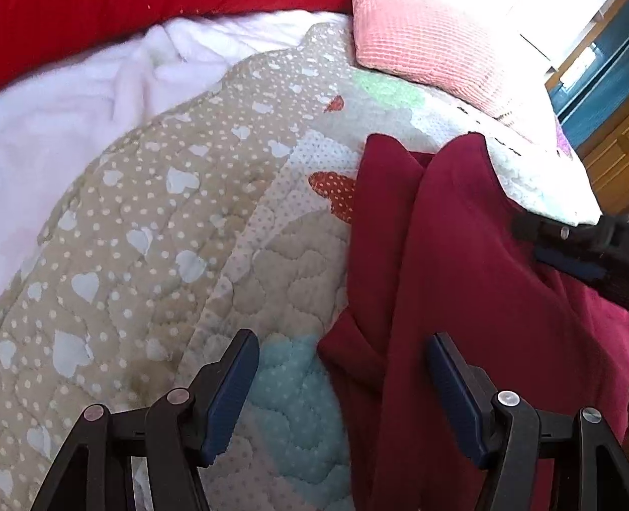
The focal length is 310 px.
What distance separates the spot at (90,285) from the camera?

Maybe 100 millimetres.

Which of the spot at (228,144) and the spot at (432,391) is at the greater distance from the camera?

The farther one is the spot at (228,144).

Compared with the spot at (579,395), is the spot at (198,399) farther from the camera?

No

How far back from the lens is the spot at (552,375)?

About 129 millimetres from the camera.

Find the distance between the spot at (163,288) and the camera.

The camera is 114 millimetres from the spot at (163,288).

